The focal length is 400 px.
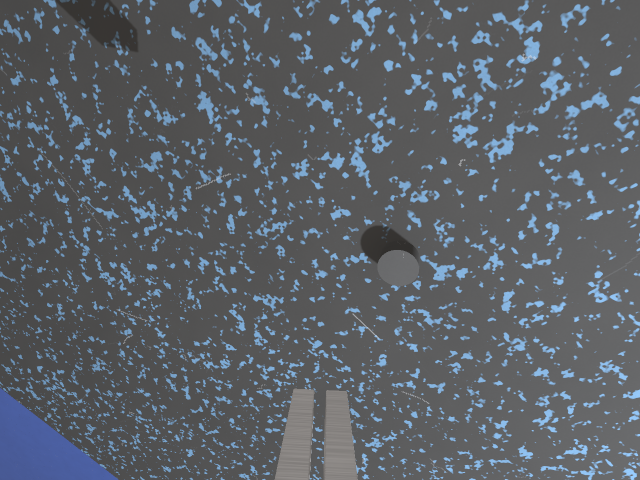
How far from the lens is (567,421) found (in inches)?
9.09

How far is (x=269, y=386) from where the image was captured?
0.910 feet

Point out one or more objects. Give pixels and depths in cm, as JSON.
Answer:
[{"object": "cap", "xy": [398, 263], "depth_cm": 20.1}]

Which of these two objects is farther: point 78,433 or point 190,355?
point 78,433

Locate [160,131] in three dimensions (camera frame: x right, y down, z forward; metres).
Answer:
(-0.085, -0.058, 0.215)

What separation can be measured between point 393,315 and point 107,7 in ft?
0.701

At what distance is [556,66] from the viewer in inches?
6.32

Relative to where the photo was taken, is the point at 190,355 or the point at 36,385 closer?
the point at 190,355

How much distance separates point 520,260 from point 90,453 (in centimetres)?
40.1

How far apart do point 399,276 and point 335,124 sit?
8.1 centimetres

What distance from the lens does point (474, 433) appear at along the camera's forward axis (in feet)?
0.824

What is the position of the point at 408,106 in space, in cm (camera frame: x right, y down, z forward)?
(3.9, -6.0, 18.0)

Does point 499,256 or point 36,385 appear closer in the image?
point 499,256

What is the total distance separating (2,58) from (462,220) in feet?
0.848

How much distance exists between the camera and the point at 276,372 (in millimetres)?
270

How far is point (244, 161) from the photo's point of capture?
0.211 meters

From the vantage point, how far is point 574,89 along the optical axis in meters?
0.162

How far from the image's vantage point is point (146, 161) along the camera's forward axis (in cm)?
22.5
